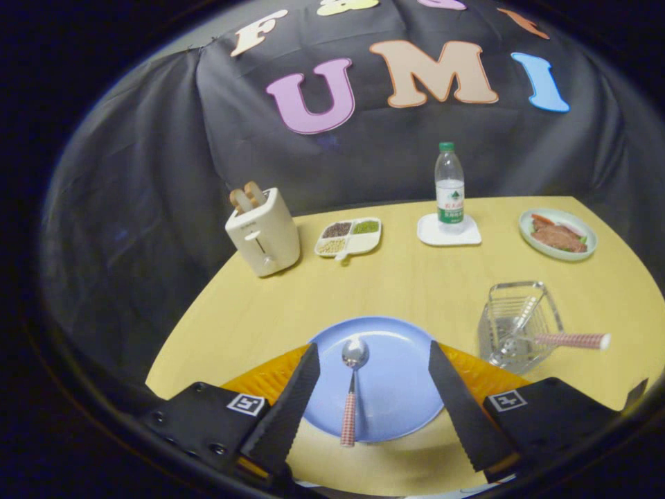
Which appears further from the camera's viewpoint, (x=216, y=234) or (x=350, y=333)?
(x=216, y=234)

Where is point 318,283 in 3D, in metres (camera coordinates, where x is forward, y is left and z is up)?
(0.459, 0.029, -0.079)

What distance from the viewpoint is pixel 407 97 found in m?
0.493

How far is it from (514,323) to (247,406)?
0.321 meters

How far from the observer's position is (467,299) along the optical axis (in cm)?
30.2

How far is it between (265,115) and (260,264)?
60.8 centimetres

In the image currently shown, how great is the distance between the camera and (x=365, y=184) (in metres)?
0.729

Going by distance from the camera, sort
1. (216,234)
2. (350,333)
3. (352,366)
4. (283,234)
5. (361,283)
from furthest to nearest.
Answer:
1. (216,234)
2. (283,234)
3. (361,283)
4. (350,333)
5. (352,366)

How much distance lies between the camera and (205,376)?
0.324m

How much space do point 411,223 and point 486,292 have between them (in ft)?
1.004

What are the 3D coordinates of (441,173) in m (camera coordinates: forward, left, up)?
(0.391, -0.209, 0.178)

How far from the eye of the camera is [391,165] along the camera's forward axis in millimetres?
657

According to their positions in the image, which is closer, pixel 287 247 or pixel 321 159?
pixel 287 247

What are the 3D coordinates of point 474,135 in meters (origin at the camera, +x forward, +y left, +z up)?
(0.494, -0.396, 0.402)

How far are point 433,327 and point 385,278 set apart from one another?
0.150 meters

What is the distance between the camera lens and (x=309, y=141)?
2.245 feet

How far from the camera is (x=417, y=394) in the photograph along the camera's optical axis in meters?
0.202

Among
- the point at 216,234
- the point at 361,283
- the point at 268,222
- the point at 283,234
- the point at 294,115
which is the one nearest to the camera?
the point at 361,283

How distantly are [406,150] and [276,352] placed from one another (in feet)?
2.246

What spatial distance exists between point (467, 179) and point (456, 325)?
1.827 ft

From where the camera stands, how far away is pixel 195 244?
89.5 cm

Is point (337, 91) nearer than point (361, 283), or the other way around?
point (361, 283)

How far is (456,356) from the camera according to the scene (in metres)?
0.103
